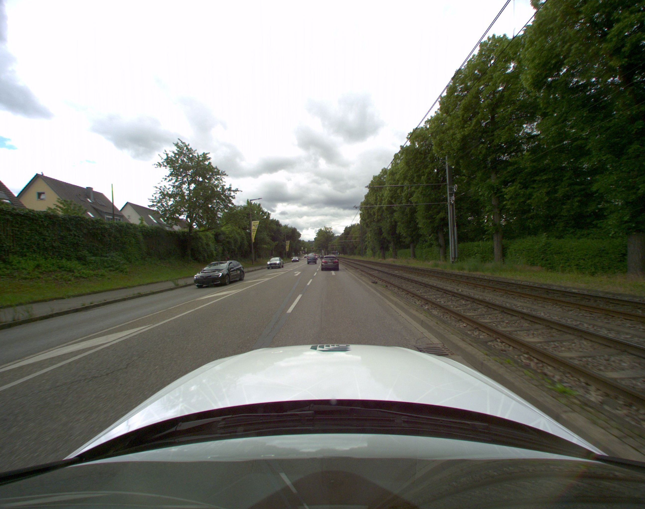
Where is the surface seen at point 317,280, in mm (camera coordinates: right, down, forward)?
(-557, 1631, 14311)

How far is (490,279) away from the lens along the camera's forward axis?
1247 centimetres

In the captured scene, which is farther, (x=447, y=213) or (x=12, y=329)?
(x=447, y=213)

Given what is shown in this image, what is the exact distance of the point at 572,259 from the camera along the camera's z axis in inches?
490

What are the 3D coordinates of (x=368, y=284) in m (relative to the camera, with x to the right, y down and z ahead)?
(2.04, 1.55, 11.86)

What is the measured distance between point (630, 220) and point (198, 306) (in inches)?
647

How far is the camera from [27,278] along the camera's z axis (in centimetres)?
1093

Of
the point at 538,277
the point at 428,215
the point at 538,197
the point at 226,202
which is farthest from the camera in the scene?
the point at 428,215

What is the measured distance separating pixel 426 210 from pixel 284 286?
18847 millimetres

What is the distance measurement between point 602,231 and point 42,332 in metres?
22.1

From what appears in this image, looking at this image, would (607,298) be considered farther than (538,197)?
No

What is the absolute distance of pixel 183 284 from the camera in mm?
14871

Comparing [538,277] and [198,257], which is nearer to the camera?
[538,277]

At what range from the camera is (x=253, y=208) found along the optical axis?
4290 cm

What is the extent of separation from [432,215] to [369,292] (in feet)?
60.7

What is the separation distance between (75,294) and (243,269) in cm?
838

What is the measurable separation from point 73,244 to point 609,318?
23.6 m

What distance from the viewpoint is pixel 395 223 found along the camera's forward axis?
38.6m

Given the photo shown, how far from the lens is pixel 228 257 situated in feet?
105

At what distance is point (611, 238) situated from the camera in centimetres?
1183

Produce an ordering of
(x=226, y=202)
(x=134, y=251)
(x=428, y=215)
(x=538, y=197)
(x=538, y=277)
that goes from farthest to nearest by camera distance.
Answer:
(x=428, y=215) > (x=226, y=202) > (x=134, y=251) > (x=538, y=197) > (x=538, y=277)

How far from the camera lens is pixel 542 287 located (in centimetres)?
939

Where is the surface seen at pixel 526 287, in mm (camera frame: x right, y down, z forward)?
(8413, 1443, 10186)
